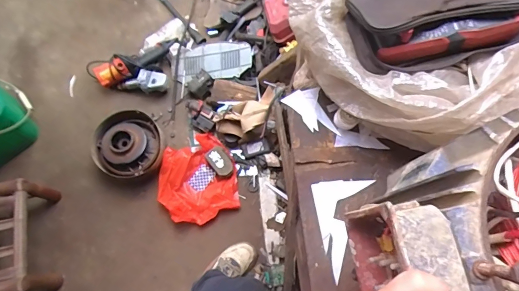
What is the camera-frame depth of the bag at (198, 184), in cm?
134.2
